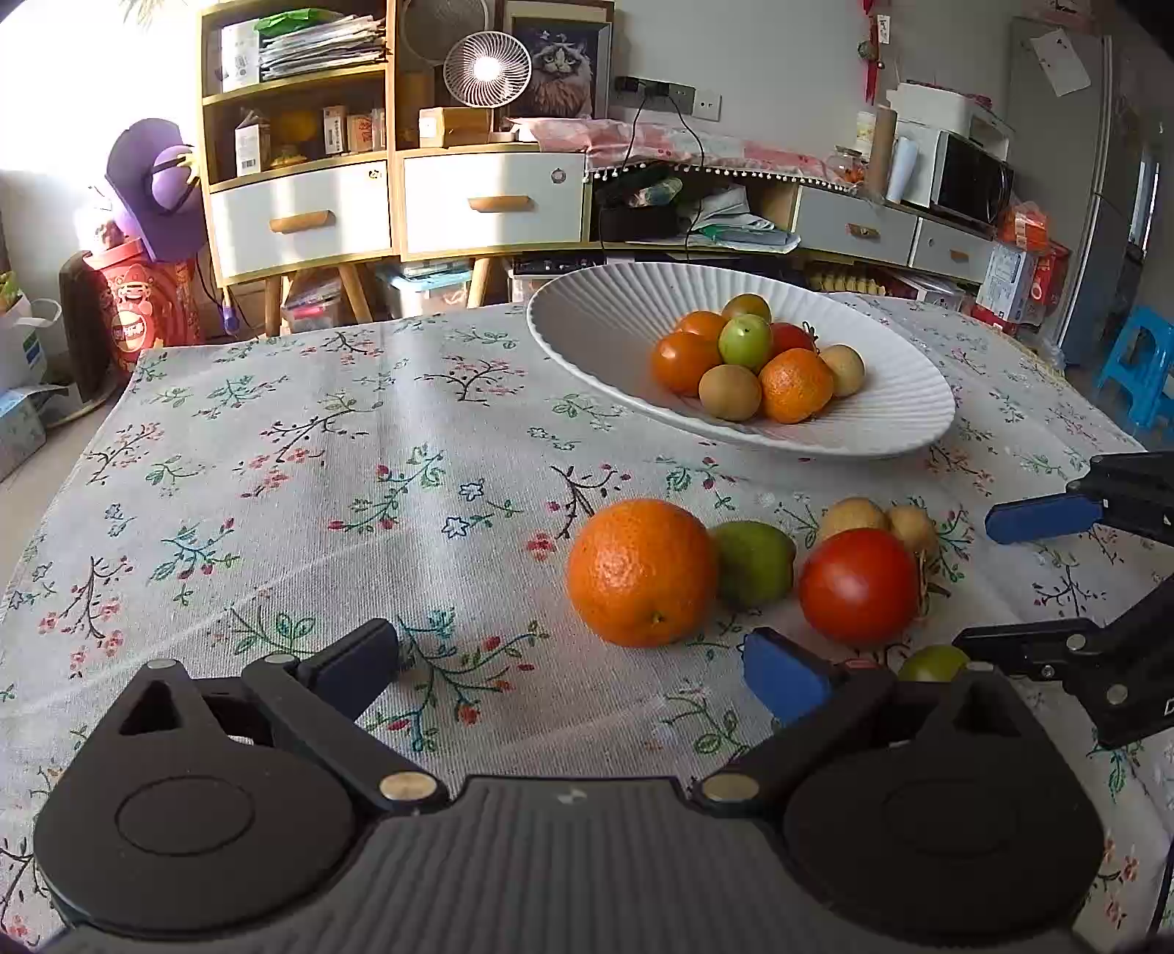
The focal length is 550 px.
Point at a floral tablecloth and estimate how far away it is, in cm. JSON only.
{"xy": [330, 478], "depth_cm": 19.9}
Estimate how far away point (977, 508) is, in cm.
20.6
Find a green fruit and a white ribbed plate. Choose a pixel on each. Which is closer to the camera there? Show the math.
Green fruit: at (756, 561), depth ~ 15.5 cm
White ribbed plate: at (587, 323), depth ~ 25.7 cm
Depths: 15.5 < 25.7
Closer: green fruit
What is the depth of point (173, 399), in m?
0.249
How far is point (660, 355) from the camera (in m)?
0.238
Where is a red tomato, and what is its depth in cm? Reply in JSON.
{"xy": [857, 585], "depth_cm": 13.8}
